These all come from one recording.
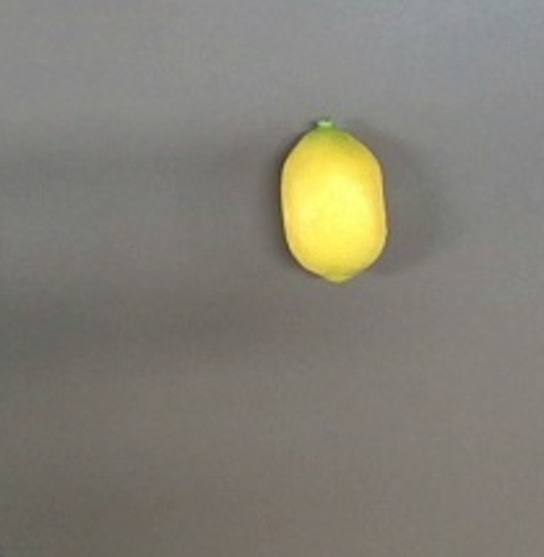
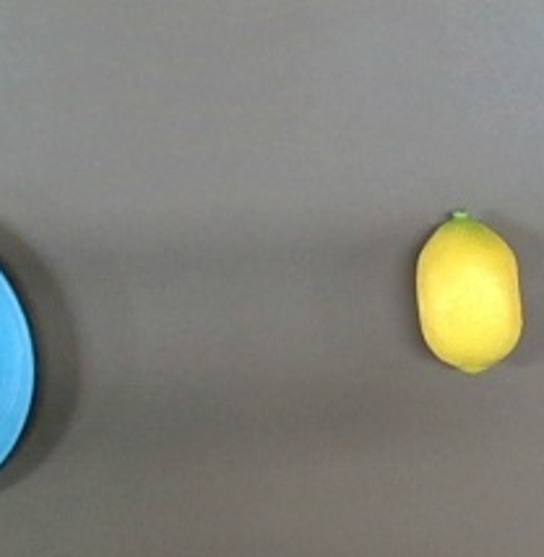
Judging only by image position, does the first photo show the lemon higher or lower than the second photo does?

higher

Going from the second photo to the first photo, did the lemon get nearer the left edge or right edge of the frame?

left edge

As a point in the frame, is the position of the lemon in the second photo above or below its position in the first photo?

below

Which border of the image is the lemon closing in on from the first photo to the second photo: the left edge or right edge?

right edge

